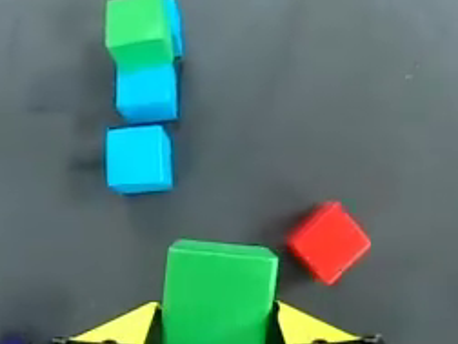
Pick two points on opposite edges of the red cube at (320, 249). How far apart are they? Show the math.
True span ≈ 3.4 cm
Edges: (303, 267), (351, 219)
Span in the image = sqrt((351 - 303)^2 + (267 - 219)^2) = 68 px
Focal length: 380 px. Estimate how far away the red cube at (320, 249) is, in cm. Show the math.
Depth = focal length * true span / span in the image = 380 * 3.4 / 68 = 19.0 cm
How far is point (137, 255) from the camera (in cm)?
21.7
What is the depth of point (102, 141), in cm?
23.3
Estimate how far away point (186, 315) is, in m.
0.10
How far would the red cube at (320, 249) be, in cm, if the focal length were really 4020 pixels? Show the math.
Depth = focal length * true span / span in the image = 4020 * 3.4 / 68 = 201.0 cm
